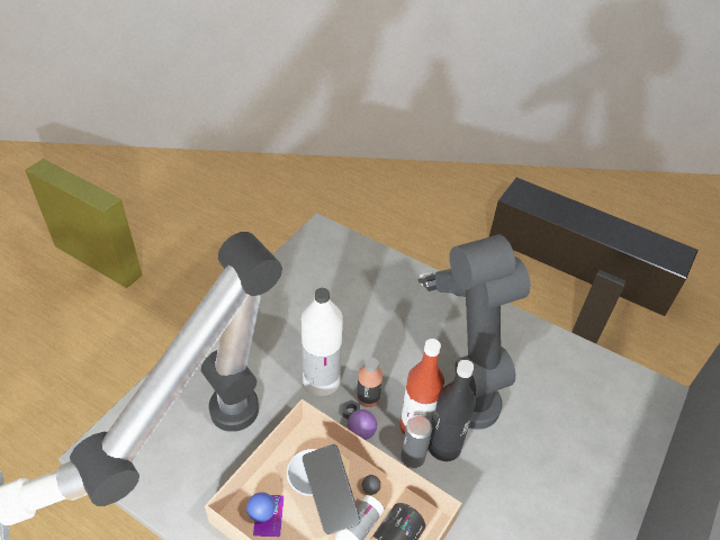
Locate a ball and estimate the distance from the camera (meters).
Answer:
(362, 423), 1.461 meters

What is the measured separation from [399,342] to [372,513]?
470mm

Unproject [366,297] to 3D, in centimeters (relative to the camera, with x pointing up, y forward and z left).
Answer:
(-7.3, 179.3, -1.6)

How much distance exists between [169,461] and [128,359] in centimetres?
139.8

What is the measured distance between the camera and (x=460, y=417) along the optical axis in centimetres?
134.8

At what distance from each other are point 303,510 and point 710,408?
2.673 feet

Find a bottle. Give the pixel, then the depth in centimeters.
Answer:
[369, 384], 149.4 centimeters

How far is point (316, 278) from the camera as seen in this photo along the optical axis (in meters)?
1.832

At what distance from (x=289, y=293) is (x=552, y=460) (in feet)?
2.518

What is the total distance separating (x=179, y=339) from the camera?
1194 mm

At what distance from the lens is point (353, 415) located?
1.478m

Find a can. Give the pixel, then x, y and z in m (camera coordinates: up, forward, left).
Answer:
(416, 441), at (-0.348, 1.377, -0.115)

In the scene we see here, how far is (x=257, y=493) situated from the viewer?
4.454 feet

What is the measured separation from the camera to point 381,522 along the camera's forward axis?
1.327 m

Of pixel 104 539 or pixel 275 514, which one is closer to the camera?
pixel 275 514

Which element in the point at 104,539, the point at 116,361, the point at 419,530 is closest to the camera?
the point at 419,530

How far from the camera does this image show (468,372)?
1276 millimetres

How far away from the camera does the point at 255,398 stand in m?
1.524

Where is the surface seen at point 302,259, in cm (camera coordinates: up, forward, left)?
(3.0, 187.9, 16.0)

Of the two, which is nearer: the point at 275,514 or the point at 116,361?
the point at 275,514
